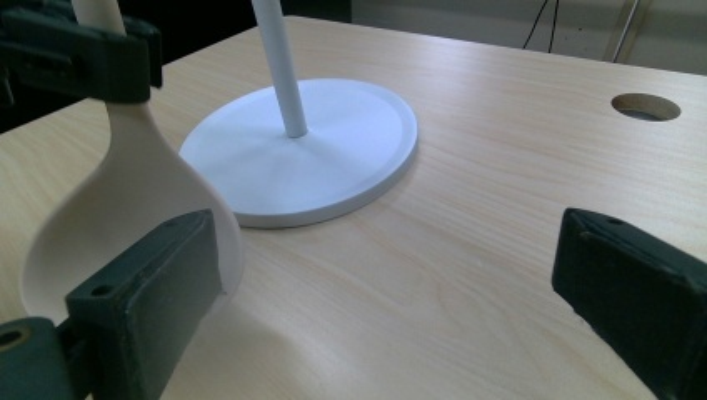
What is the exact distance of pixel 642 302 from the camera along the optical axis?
6.8 centimetres

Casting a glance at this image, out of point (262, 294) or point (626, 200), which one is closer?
point (262, 294)

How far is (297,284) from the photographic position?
0.21m

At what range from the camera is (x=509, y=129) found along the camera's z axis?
30.9 centimetres

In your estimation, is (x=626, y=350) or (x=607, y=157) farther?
(x=607, y=157)

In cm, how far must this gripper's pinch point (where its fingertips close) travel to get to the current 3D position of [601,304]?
5.9

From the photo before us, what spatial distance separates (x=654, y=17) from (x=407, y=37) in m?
1.07

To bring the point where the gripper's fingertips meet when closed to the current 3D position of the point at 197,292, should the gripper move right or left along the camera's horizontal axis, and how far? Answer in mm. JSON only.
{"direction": "left", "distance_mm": 43}

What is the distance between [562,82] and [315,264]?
311 millimetres

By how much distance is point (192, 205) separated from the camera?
15.2 cm

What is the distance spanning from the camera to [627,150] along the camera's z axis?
27.3 centimetres

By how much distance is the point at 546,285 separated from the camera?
19.7 centimetres

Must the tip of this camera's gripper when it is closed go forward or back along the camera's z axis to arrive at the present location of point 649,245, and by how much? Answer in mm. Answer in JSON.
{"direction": "back", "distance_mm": 43}

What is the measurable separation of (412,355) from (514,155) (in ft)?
0.59

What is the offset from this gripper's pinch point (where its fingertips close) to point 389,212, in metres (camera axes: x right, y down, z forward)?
(0.016, 0.002, 0.137)

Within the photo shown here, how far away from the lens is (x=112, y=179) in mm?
141

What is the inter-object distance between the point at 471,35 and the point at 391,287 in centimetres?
142.6

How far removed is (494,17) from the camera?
51.12 inches

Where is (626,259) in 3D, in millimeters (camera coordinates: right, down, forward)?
(53, 11, 69)

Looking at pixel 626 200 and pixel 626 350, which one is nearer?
pixel 626 350

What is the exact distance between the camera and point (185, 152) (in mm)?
315

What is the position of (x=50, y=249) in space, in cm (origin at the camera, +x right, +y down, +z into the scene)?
(-12.4, 2.0, 14.8)

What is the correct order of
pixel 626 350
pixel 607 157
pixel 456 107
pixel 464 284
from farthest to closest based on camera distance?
pixel 456 107, pixel 607 157, pixel 464 284, pixel 626 350

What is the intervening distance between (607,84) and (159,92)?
1.626 ft

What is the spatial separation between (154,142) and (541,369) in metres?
0.19

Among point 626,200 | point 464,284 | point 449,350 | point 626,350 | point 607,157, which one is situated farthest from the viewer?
point 607,157

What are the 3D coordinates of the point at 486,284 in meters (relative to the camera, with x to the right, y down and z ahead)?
(0.074, 0.047, 0.201)
